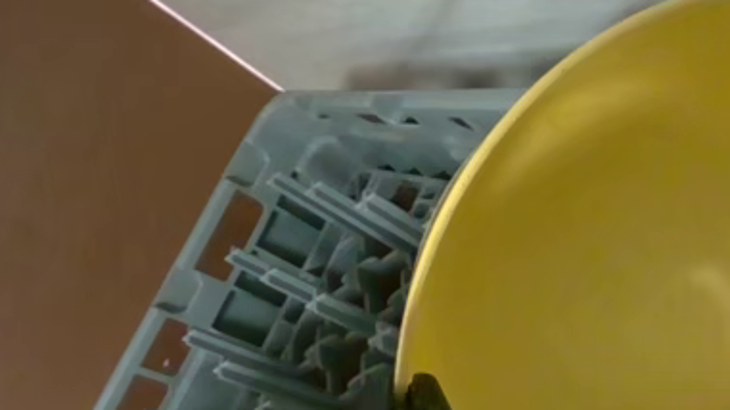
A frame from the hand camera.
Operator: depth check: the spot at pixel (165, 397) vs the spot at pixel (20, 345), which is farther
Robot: spot at pixel (20, 345)
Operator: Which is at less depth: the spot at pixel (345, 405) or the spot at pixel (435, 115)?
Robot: spot at pixel (435, 115)
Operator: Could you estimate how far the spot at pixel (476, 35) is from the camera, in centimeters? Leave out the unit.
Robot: 37.8
